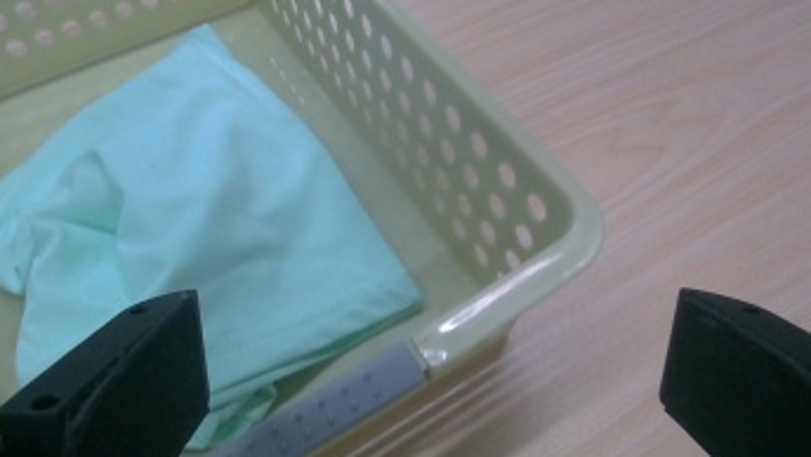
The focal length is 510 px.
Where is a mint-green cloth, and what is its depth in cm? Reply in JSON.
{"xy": [182, 191], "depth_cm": 19.4}
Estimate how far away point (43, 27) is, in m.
0.27
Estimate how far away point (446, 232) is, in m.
0.22
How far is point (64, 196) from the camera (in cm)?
20.6
